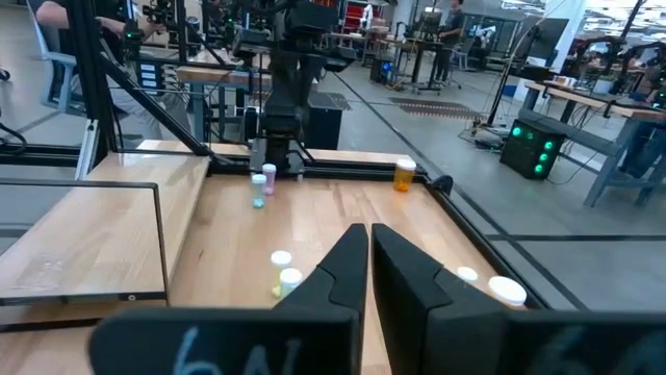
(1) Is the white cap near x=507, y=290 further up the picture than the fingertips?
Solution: No.
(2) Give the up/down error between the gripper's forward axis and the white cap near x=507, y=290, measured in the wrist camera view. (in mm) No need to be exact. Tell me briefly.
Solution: 223 mm down in the tool frame.
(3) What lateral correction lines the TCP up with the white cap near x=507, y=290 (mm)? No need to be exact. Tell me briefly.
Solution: Looks like 214 mm right.
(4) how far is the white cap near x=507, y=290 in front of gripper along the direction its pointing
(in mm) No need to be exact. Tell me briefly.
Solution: About 261 mm along the axis.
